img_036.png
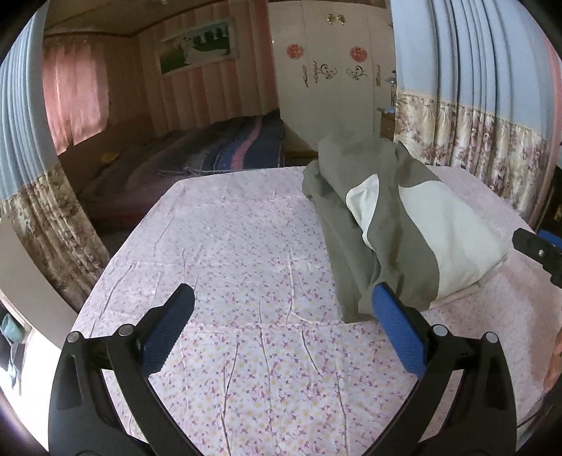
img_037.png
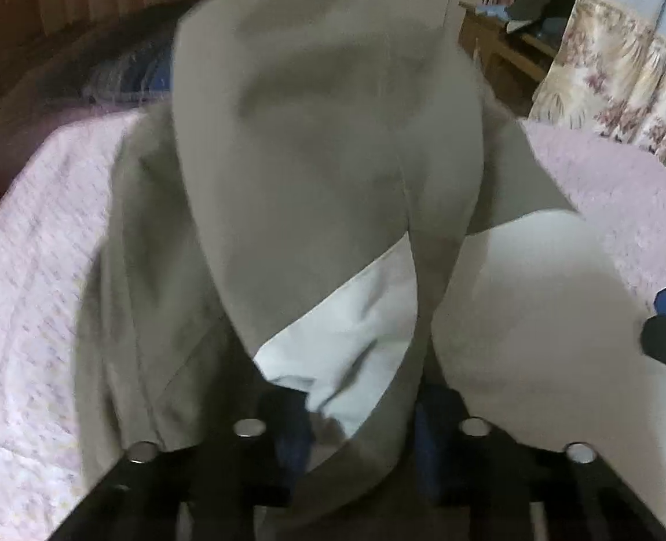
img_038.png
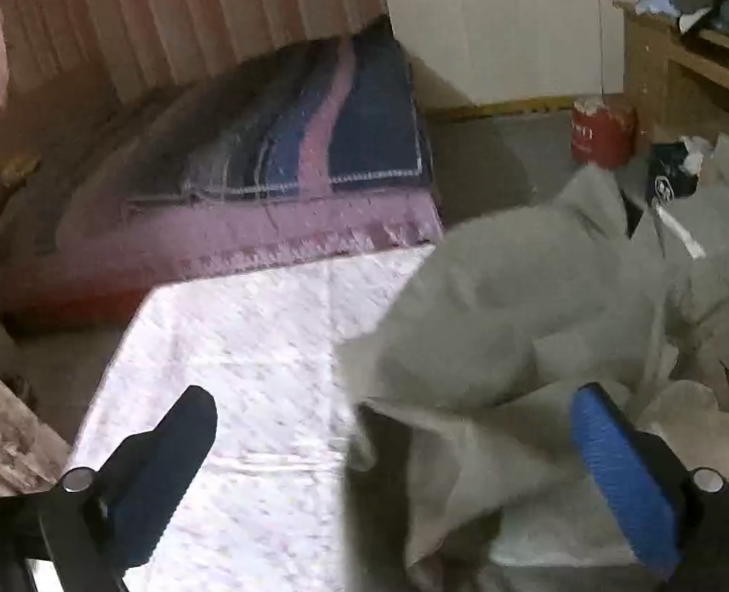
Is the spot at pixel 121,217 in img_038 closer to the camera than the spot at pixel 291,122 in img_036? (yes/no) yes
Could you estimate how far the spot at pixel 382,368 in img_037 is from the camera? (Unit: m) 0.10 metres
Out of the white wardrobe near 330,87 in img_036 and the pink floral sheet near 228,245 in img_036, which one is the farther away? the white wardrobe
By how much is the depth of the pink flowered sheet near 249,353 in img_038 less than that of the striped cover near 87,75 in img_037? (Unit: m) 0.61 metres
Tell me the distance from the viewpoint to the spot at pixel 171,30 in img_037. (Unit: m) 1.27 metres
